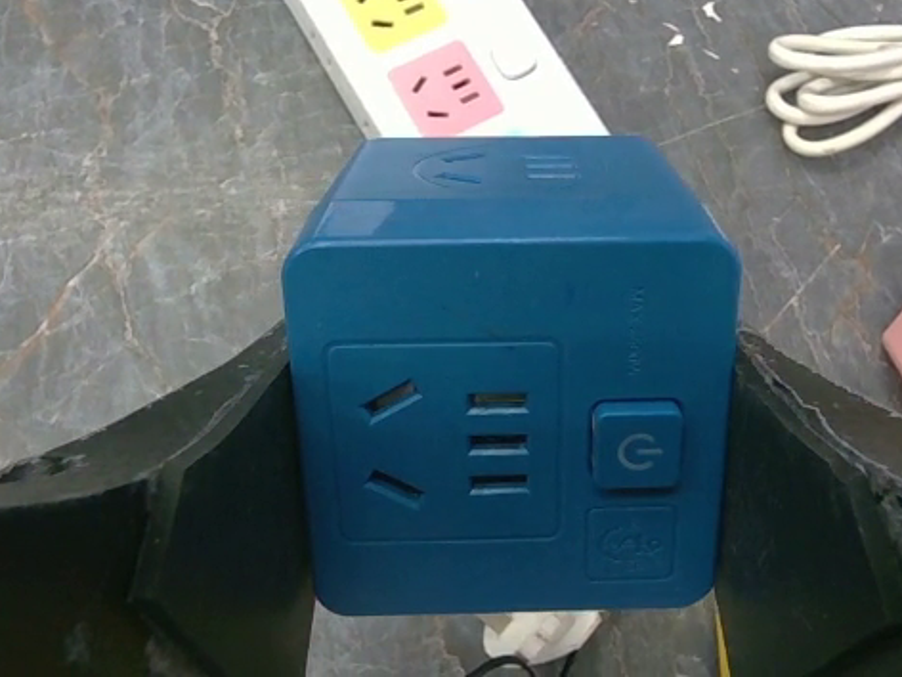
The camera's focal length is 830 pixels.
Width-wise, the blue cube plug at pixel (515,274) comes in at 5.7 cm.
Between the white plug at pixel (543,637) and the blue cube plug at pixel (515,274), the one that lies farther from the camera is the white plug.
